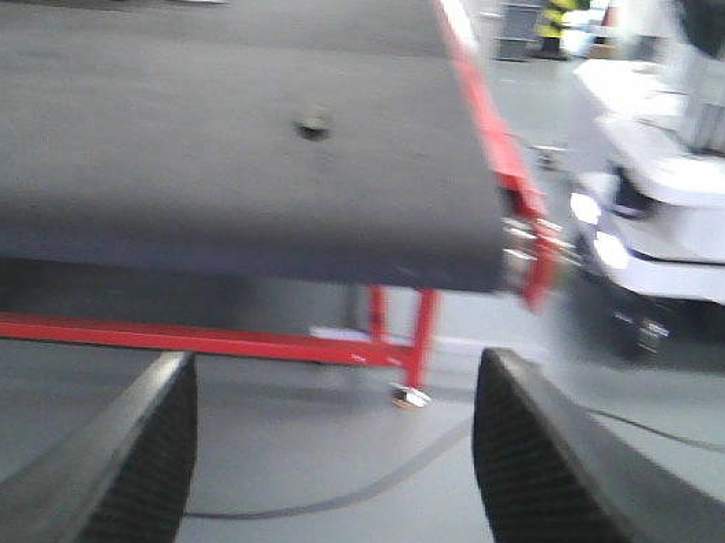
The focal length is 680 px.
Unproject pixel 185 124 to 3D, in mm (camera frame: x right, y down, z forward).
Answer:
(-238, -197, 898)

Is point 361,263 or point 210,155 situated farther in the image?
point 210,155

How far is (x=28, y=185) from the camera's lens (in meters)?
0.728

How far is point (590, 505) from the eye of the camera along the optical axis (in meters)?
0.076

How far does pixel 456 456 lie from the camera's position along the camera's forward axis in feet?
5.156

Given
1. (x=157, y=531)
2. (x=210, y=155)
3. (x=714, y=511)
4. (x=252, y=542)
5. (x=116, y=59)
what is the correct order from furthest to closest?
1. (x=252, y=542)
2. (x=116, y=59)
3. (x=210, y=155)
4. (x=157, y=531)
5. (x=714, y=511)

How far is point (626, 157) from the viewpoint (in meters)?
1.825

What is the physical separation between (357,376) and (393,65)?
0.841 metres

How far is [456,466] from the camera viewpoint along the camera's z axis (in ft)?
5.080

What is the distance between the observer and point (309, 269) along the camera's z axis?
73.4cm

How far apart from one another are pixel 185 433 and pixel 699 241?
191.6 centimetres

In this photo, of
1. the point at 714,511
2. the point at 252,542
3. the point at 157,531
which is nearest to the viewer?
the point at 714,511

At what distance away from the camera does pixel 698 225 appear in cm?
177.7

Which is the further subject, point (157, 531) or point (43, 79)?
point (43, 79)

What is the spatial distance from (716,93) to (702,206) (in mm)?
301

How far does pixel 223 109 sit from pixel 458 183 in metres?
0.372

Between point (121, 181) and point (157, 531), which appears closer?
point (157, 531)

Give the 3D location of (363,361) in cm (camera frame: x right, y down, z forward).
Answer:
(0.0, 21.3, 162.4)

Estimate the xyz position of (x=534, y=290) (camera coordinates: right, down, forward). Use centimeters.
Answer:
(18.9, 2.0, 76.7)

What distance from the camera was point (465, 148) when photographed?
0.897 meters

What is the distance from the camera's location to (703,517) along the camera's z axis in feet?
0.239

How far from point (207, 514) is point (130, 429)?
1.396 metres

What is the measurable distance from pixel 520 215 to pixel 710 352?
1522 millimetres
